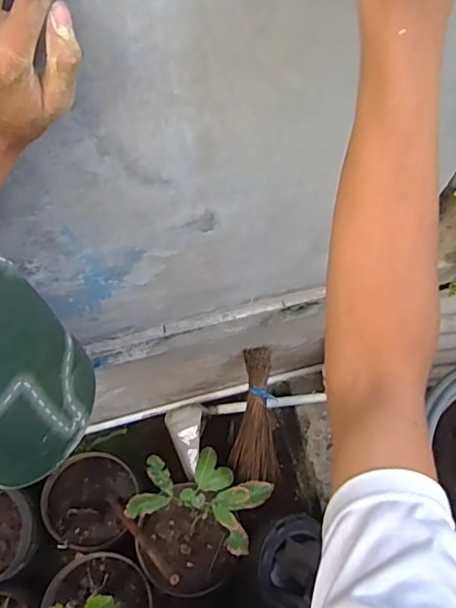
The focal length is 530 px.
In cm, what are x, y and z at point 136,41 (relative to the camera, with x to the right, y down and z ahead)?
(-6.3, -18.0, 37.0)

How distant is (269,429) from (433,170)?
1109 mm

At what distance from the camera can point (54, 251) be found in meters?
0.592

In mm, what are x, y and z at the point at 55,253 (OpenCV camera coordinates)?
(-194, -57, 597)

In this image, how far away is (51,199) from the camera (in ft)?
1.675

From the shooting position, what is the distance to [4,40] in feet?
1.017

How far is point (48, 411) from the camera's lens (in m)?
0.613

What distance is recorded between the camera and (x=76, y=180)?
1.628 feet

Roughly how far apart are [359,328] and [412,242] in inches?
2.51

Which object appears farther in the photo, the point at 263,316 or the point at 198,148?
the point at 263,316

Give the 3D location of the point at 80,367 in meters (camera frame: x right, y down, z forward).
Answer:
(-0.188, 0.082, 0.673)

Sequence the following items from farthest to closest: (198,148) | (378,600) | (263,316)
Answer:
(263,316)
(198,148)
(378,600)

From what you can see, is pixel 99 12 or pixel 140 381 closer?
pixel 99 12

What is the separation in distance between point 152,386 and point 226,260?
0.681 metres

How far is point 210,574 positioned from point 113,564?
0.245 meters

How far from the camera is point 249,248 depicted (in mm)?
700

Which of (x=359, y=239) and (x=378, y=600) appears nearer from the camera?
(x=378, y=600)

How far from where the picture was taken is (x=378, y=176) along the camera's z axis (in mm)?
324

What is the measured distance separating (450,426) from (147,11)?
48.54 inches

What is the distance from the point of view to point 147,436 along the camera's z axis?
5.638 ft

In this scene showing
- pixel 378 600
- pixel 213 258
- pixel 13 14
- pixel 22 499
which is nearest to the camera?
pixel 378 600

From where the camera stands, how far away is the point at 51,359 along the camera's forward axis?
604 millimetres

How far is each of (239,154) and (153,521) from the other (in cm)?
105.1
